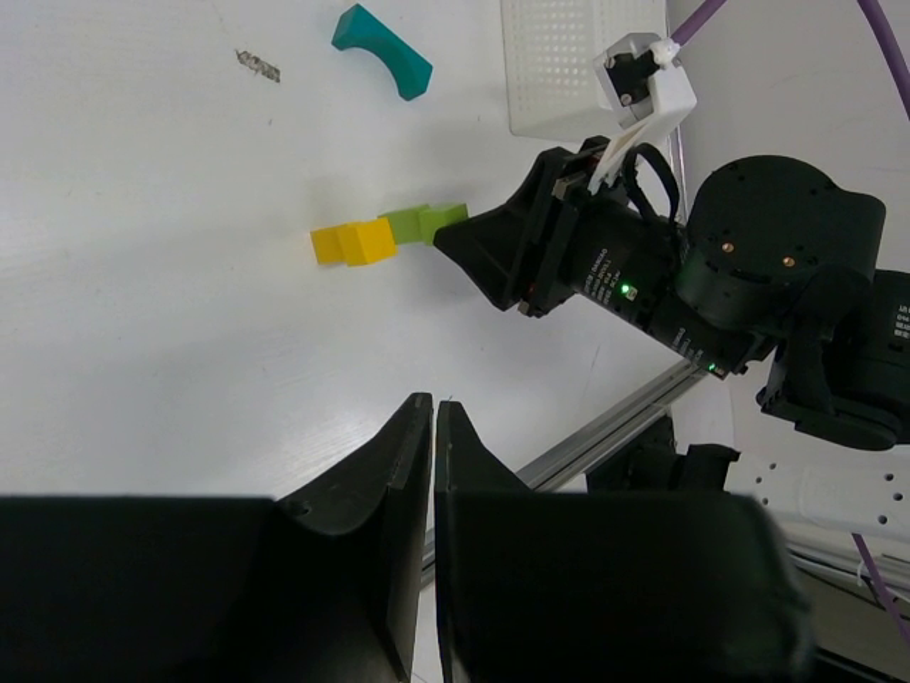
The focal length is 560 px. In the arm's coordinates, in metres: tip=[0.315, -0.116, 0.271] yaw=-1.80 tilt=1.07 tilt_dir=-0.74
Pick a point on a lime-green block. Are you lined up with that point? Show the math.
Lime-green block: pixel (444, 214)
Spot straight below the gripper: (167, 368)
Offset right in the image ≈ 0.155 m
Offset up in the image ≈ 0.105 m
Image right, in the arm's axes = (cos(yaw), sin(yaw)) = (cos(-1.80), sin(-1.80)) = (-0.227, -0.974)
Image up, in the arm's axes = (-sin(yaw), cos(yaw)) = (0.974, -0.227)
Move = offset right × image right + offset up × image up = 0.155 × (-0.227, -0.974) + 0.105 × (0.974, -0.227) = (0.067, -0.175) m
Target = tip + move = (0.315, -0.116) + (0.067, -0.175) = (0.382, -0.291) m
Length of the move = √(0.067² + (-0.175)²) = 0.187 m
Lined up (within 0.02 m)? 0.187 ≥ 0.02, so no
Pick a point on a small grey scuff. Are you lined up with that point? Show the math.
Small grey scuff: pixel (245, 57)
Spot straight below the gripper: (167, 368)
Offset right in the image ≈ 0.045 m
Offset up in the image ≈ 0.205 m
Image right, in the arm's axes = (cos(yaw), sin(yaw)) = (cos(-1.80), sin(-1.80)) = (-0.227, -0.974)
Image up, in the arm's axes = (-sin(yaw), cos(yaw)) = (0.974, -0.227)
Move = offset right × image right + offset up × image up = 0.045 × (-0.227, -0.974) + 0.205 × (0.974, -0.227) = (0.189, -0.090) m
Target = tip + move = (0.315, -0.116) + (0.189, -0.090) = (0.504, -0.206) m
Length of the move = √(0.189² + (-0.090)²) = 0.209 m
Lined up (within 0.02 m)? 0.209 ≥ 0.02, so no
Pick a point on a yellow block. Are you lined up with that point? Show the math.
Yellow block: pixel (367, 242)
Spot straight below the gripper: (167, 368)
Offset right in the image ≈ 0.097 m
Offset up in the image ≈ 0.079 m
Image right, in the arm's axes = (cos(yaw), sin(yaw)) = (cos(-1.80), sin(-1.80)) = (-0.227, -0.974)
Image up, in the arm's axes = (-sin(yaw), cos(yaw)) = (0.974, -0.227)
Move = offset right × image right + offset up × image up = 0.097 × (-0.227, -0.974) + 0.079 × (0.974, -0.227) = (0.055, -0.112) m
Target = tip + move = (0.315, -0.116) + (0.055, -0.112) = (0.370, -0.228) m
Length of the move = √(0.055² + (-0.112)²) = 0.125 m
Lined up (within 0.02 m)? 0.125 ≥ 0.02, so no
